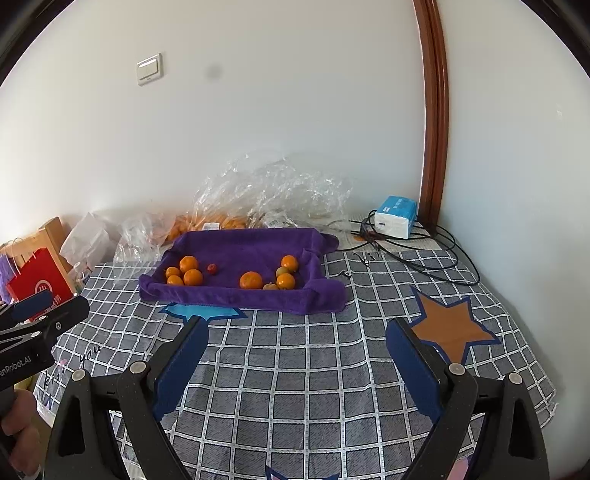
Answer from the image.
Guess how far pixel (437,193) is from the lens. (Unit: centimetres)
Somewhere near 60.5 cm.

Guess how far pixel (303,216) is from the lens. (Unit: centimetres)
Somewhere near 59.3 cm.

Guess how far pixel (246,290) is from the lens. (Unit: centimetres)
Somewhere near 37.4 cm.

